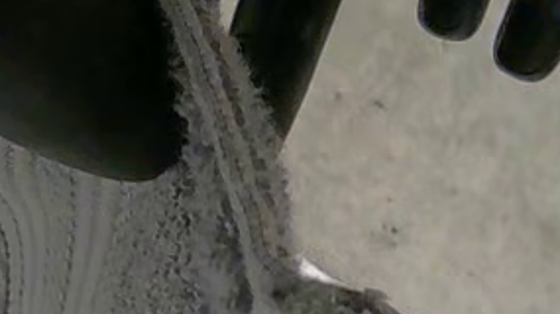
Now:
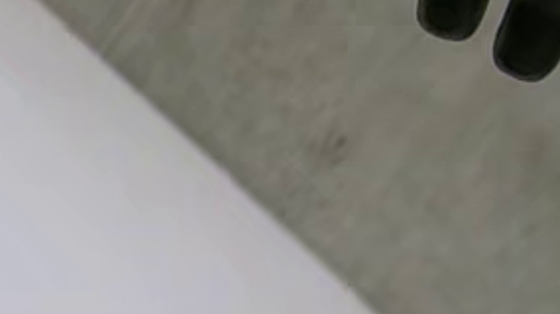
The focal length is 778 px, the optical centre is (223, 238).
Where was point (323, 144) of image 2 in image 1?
[381, 233]
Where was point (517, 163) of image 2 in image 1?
[535, 239]
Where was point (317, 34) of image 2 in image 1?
[366, 149]
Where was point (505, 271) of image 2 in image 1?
out of view
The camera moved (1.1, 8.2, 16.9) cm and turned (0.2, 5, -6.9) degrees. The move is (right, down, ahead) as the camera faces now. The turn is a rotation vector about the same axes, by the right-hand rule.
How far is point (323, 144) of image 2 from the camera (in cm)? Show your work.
Same point in image 1: (381, 233)
Lens distortion: small
With the camera's turn undone = (381, 233) rotated by (-0.2, -5, 6.9) degrees = (311, 250)
Disparity in y = 250 - 144 = 106 px
Pixels from centre = 250 - 238 = 12 px
Depth = (focal length · move down - pixels from centre · move ahead) / disparity = (778 · 8.2 - 12 · 16.9) / 106 = (6379.6 - 202.8) / 106 = 6176.8 / 106 = 58.3 cm
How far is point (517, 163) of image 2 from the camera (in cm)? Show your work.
Same point in image 1: (535, 239)
Lens distortion: small
With the camera's turn undone = (535, 239) rotated by (-0.2, -5, 6.9) degrees = (456, 274)
Disparity in y = 274 - 163 = 111 px
Pixels from centre = 274 - 238 = 36 px
Depth = (focal length · move down - pixels from centre · move ahead) / disparity = (778 · 8.2 - 36 · 16.9) / 111 = (6379.6 - 608.4) / 111 = 5771.2 / 111 = 52.0 cm
